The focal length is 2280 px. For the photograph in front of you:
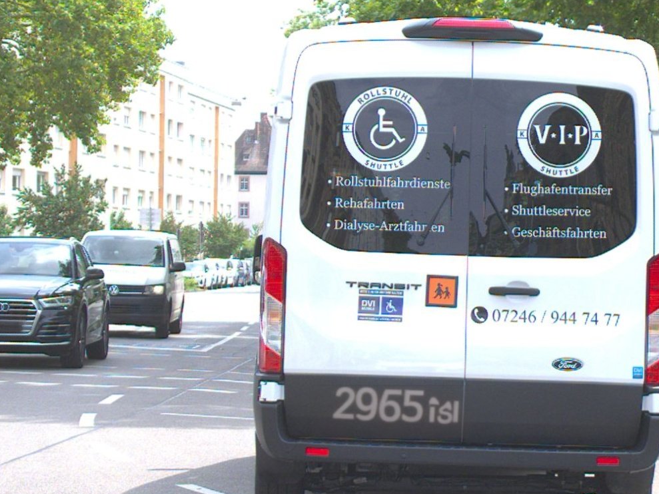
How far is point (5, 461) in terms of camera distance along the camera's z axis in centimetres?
1544

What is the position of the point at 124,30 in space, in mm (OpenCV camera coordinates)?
(-6102, -6406, 68106)

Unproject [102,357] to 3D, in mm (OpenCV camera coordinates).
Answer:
(-2804, 1357, 28276)

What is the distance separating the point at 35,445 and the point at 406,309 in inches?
276

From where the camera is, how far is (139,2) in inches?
2735

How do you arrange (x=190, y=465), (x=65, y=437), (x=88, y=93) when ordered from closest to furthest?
(x=190, y=465) < (x=65, y=437) < (x=88, y=93)

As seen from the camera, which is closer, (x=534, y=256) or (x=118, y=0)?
(x=534, y=256)

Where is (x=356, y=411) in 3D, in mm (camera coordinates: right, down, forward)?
(121, 737, 10294)

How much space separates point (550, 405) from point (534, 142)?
117 centimetres

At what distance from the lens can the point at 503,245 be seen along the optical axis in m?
10.2

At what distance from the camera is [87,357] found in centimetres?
2824

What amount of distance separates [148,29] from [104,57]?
1.56 metres

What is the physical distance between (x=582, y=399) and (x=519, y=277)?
0.61m

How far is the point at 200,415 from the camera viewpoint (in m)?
20.1

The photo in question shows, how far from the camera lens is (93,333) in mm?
28131

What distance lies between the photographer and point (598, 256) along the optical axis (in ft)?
33.8

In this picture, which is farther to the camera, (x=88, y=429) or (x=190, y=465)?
(x=88, y=429)

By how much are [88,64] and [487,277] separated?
57.7 metres

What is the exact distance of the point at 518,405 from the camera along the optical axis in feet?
33.3

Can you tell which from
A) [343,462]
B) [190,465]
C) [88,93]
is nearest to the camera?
[343,462]

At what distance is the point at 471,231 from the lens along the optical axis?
10206mm

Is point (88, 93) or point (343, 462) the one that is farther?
point (88, 93)

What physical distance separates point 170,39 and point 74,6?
10.6 feet
